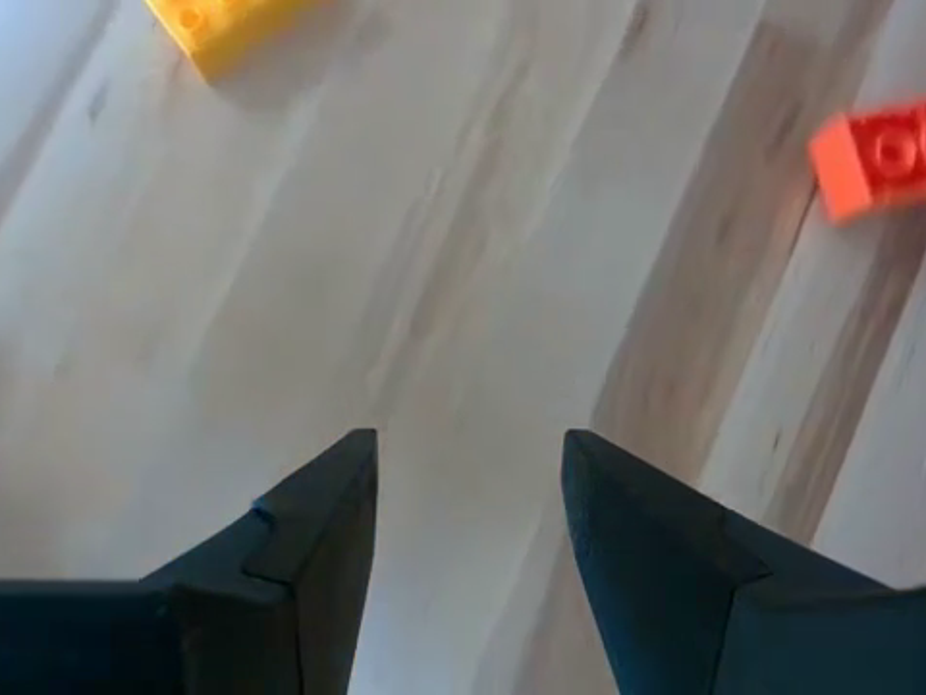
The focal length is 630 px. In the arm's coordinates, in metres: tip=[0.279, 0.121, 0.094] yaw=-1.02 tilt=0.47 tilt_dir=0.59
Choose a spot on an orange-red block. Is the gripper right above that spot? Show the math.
Orange-red block: at (925, 143)
Spot straight below the gripper: (459, 447)
Offset right in the image: about 0.158 m
Offset up in the image: about 0.100 m
Image right, in the arm's axes = (cos(yaw), sin(yaw)) = (cos(-1.02), sin(-1.02)) = (0.523, -0.852)
Image up, in the arm's axes = (-sin(yaw), cos(yaw)) = (0.852, 0.523)
Move = offset right * image right + offset up * image up = 0.158 * (0.523, -0.852) + 0.100 * (0.852, 0.523) = (0.168, -0.082) m
Target = tip + move = (0.279, 0.121) + (0.168, -0.082) = (0.447, 0.039) m
Length of the move = sqrt(0.168^2 + (-0.082)^2) = 0.187 m
Lined up (within 0.02 m)? 0.187 >= 0.02, so no
